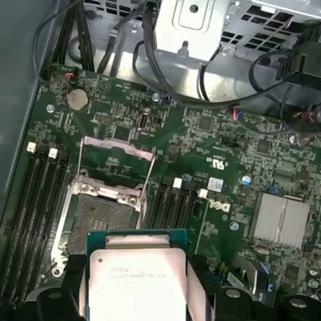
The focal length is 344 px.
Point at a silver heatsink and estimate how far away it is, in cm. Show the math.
Pixel: (281, 218)
Edges: (255, 214), (305, 226)
Size in the image = sqrt((305 - 255)^2 + (226 - 214)^2) = 51 px
True size ≈ 4.7 cm
Distance from the camera = focal length * true size / size in the image = 344 * 4.7 / 51 = 31.7 cm
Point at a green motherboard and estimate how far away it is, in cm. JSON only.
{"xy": [224, 141], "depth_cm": 32.2}
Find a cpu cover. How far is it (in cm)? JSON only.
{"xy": [119, 146], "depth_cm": 32.3}
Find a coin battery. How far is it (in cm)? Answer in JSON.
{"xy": [74, 97], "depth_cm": 32.2}
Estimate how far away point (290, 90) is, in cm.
31.5
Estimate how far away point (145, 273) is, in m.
0.151
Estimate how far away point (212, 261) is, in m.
0.314
